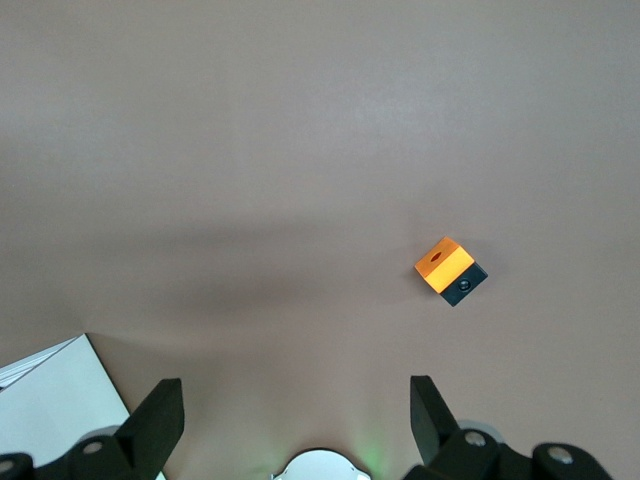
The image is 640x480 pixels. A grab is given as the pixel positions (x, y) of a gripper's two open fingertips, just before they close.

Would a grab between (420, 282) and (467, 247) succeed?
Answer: Yes

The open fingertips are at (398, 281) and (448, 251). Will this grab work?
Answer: No

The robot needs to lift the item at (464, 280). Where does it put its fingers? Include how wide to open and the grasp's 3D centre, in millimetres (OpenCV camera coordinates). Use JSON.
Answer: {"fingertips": [[431, 292], [468, 248]], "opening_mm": 87, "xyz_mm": [197, 45, 599]}

